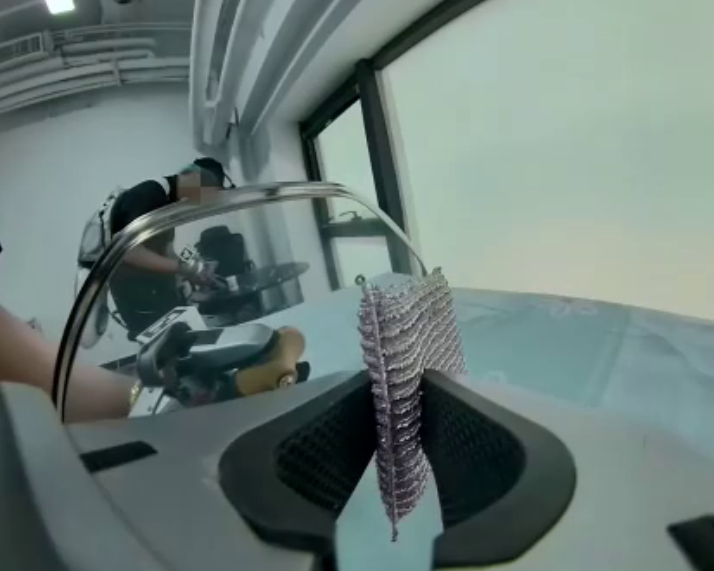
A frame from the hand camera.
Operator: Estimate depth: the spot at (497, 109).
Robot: Around 725 mm.
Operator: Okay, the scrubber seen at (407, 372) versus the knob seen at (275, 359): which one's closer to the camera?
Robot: The closer one is the scrubber.
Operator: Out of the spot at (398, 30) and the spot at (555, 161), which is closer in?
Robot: The spot at (555, 161), it seems.
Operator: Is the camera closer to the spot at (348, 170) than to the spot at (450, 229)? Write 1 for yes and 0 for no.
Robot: 0
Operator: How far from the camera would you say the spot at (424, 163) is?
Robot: The spot at (424, 163) sits about 1126 mm away.
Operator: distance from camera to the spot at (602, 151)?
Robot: Around 495 mm.
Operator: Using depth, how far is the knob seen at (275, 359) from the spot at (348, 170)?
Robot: roughly 1704 mm
